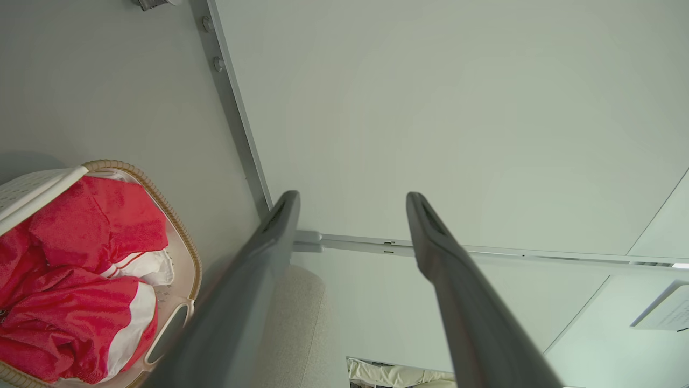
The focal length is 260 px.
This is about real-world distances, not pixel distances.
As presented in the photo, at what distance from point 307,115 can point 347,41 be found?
202 mm

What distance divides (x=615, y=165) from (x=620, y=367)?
1228 mm

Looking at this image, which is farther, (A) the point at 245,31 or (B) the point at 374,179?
(B) the point at 374,179

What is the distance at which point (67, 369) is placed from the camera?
27.8 cm

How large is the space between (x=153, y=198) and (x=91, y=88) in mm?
220

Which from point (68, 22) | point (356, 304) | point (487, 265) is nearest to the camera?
point (68, 22)

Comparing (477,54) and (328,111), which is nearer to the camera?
(477,54)

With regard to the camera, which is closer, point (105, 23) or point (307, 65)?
point (105, 23)

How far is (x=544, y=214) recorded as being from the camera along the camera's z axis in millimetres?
727

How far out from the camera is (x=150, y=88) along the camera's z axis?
0.508 m

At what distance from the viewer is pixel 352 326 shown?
4.285 ft

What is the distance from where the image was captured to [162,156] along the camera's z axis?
54.3 cm

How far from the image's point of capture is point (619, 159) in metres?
0.593

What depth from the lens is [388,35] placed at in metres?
0.543

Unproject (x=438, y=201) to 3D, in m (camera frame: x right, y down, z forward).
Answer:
(0.276, 0.050, 0.772)

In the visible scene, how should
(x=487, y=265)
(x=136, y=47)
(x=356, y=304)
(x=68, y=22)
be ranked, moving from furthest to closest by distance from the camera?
1. (x=356, y=304)
2. (x=487, y=265)
3. (x=136, y=47)
4. (x=68, y=22)

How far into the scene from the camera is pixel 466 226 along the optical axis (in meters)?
0.809

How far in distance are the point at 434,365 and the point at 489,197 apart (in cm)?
115.2

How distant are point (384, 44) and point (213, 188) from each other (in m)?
0.557

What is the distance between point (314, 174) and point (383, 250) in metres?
0.383

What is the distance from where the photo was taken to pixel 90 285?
30.2 cm

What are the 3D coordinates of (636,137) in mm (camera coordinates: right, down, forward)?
(654, -105, 554)

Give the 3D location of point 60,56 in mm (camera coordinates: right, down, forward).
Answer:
(-416, -188, 357)
